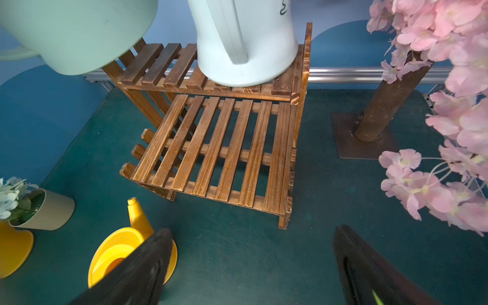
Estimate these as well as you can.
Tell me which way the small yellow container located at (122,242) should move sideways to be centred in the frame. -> right
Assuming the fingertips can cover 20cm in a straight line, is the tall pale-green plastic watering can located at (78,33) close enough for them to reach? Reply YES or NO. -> NO
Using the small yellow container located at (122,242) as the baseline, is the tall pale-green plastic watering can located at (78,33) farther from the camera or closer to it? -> closer
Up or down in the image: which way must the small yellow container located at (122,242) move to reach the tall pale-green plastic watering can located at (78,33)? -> up
